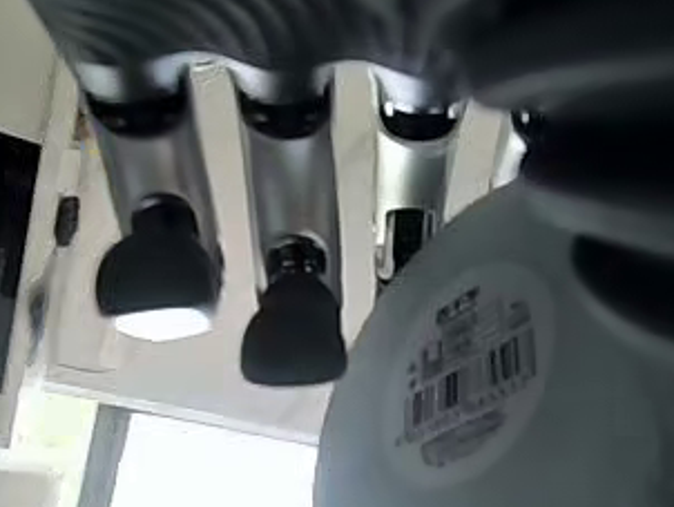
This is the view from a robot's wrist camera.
distance from camera to pixel <349, 50>?
9.4 centimeters
Depth of pixel <112, 121> from the viewer?
11.9 centimeters
how about pixel <10, 394>, is it farther than 70 centimeters from the camera
Yes
Which one is more distant from the lens: pixel <672, 324> or pixel <235, 48>?
Pixel <235, 48>
Estimate, in the real 3D scene, the distance from pixel <235, 48> to pixel <119, 365>.
214.9 centimeters
Which lies at the greater depth: pixel <119, 365> or pixel <501, 266>?
Pixel <119, 365>
How far are pixel <10, 394> and pixel <349, 50> from each other?
167.0 centimeters
What is the distance between pixel <501, 266> and pixel <672, 324>, measured point to point?
4.4 centimeters
